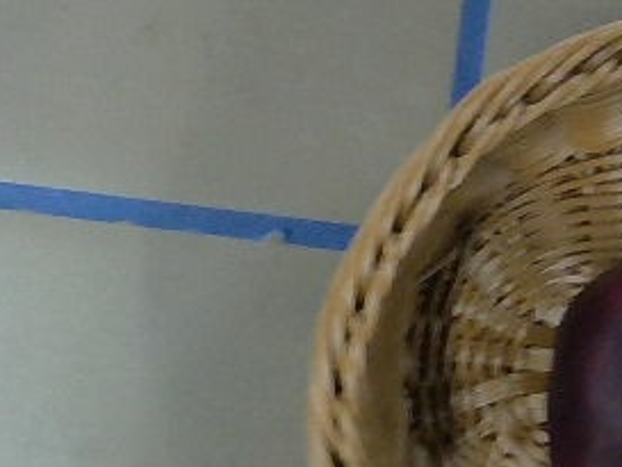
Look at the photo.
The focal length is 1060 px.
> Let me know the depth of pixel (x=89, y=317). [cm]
37.9
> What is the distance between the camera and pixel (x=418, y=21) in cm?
38.2
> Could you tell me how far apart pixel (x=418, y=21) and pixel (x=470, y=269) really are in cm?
8.9
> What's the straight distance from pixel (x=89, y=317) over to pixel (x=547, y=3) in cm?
19.6
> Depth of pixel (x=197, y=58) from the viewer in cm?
37.8
